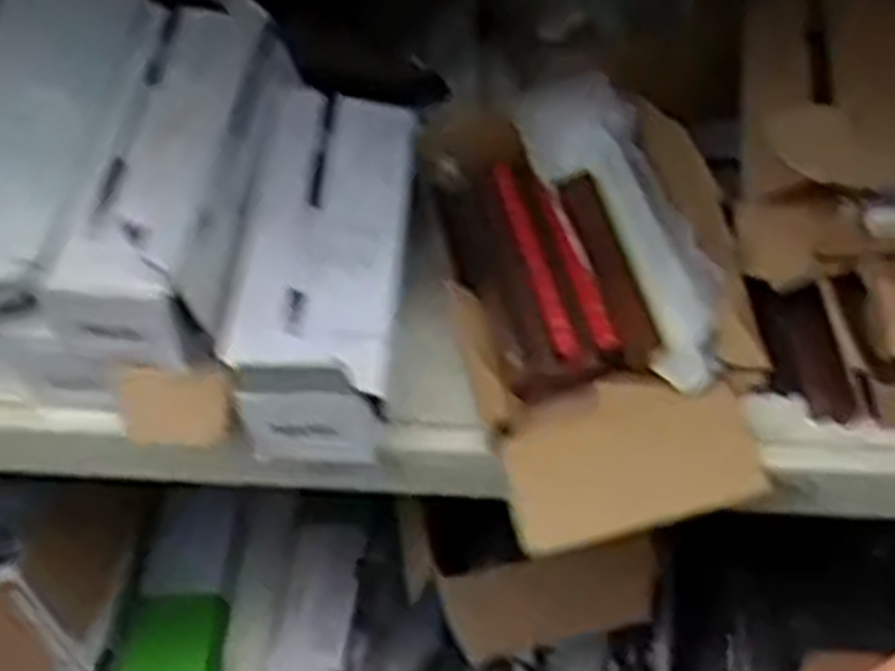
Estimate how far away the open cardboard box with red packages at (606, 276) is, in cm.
76.8
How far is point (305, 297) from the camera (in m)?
0.721
